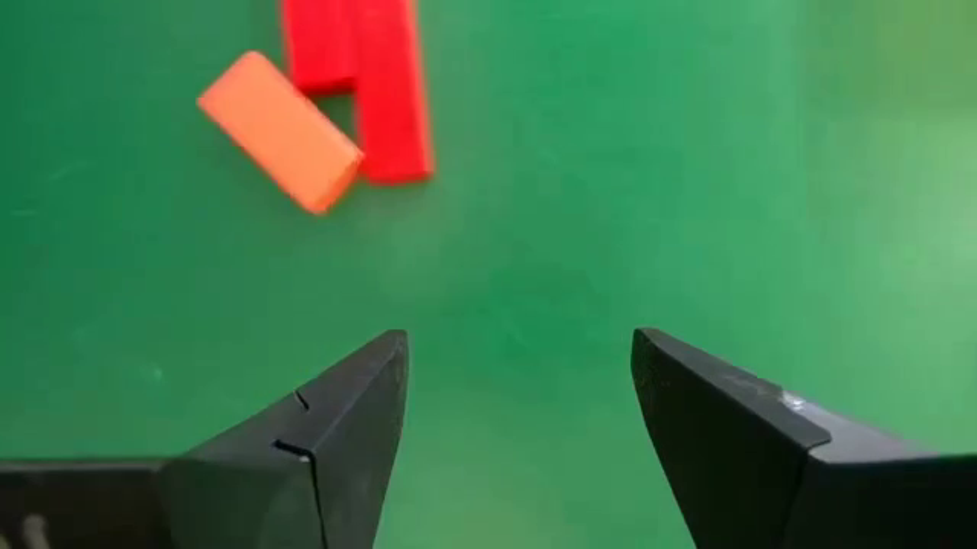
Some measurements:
(1) Looking at this frame, how far are the fingertips from the orange bar? Tell me briefly.
Solution: The fingertips are 0.157 m from the orange bar.
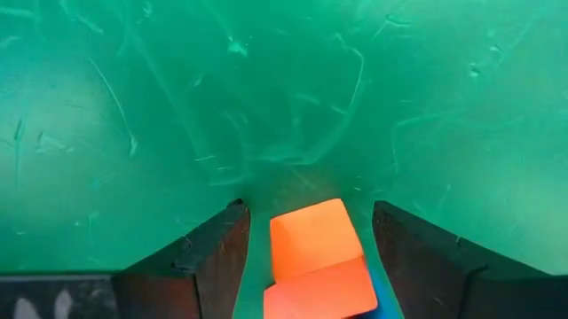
(2) Looking at this frame, how far are the fingertips from the orange block at pixel (311, 238)? Answer in a sentence.
Solution: The fingertips are 0.011 m from the orange block at pixel (311, 238).
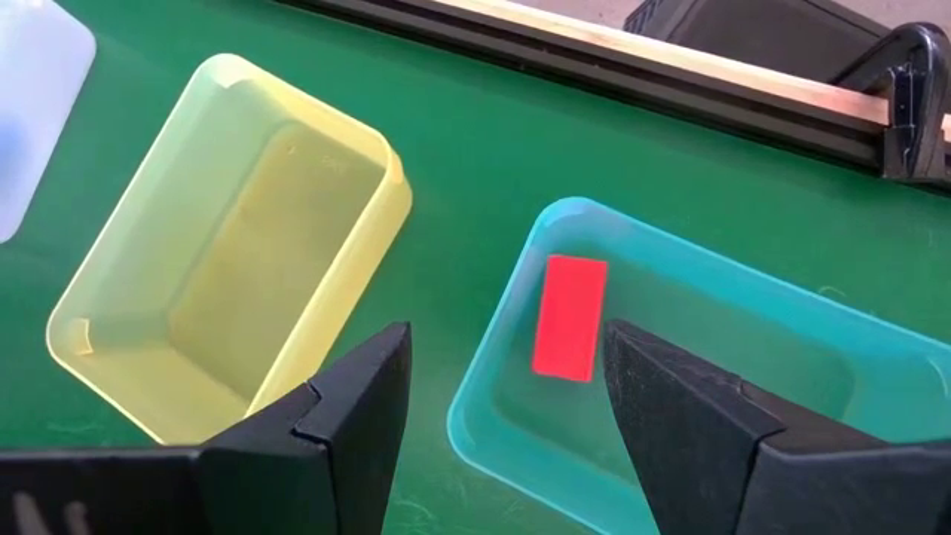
(3) Looking at this frame, how far are the fingertips from the yellow bin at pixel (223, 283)? Tell me briefly.
Solution: The fingertips are 0.284 m from the yellow bin.
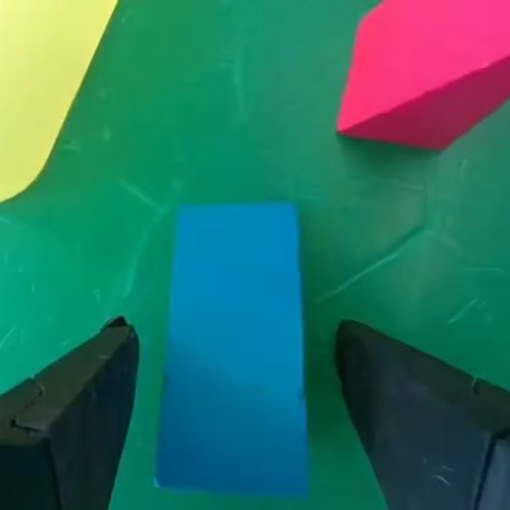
(4) Looking at this frame, how far are the fingertips from the blue bar block at pixel (233, 347)? Answer in a sentence.
Solution: The fingertips are 0.017 m from the blue bar block at pixel (233, 347).
